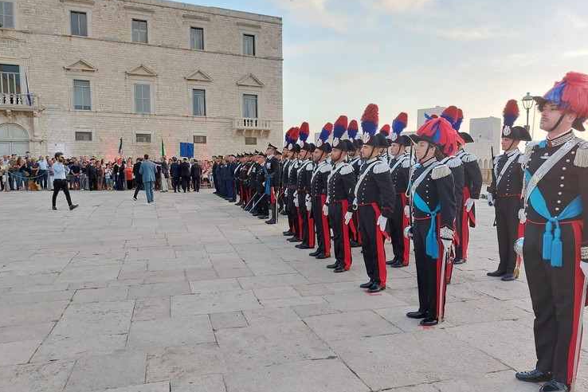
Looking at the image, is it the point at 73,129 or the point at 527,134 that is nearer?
the point at 527,134

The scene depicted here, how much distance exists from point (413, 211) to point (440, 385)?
1.65 metres

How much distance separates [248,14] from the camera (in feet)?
101

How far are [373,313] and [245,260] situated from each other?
286 cm

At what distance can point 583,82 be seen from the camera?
8.68ft

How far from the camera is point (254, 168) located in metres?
12.6

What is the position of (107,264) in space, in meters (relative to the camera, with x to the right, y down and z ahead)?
(-2.81, 1.04, 6.23)

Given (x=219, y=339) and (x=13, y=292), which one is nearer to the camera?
(x=219, y=339)

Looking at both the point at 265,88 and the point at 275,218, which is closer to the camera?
the point at 275,218

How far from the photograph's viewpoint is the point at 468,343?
3.47 m

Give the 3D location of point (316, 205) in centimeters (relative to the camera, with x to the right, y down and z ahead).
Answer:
(37, 16, 671)

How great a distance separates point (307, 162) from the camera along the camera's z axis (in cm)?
750

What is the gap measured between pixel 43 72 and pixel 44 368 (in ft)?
90.6

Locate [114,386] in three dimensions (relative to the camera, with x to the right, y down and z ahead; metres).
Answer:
(-1.23, 1.30, 2.83)

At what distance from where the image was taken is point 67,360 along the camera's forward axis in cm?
323

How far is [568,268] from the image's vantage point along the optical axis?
2.63 metres

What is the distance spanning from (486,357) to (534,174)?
4.81ft

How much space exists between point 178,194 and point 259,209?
356 inches

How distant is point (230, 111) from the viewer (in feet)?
100

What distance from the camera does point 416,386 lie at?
2.77m

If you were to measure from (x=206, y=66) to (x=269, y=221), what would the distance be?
22253 mm

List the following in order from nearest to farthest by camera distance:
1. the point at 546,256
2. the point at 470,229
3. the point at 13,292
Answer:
the point at 546,256 < the point at 13,292 < the point at 470,229

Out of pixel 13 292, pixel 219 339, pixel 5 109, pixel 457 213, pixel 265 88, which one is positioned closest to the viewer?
pixel 219 339
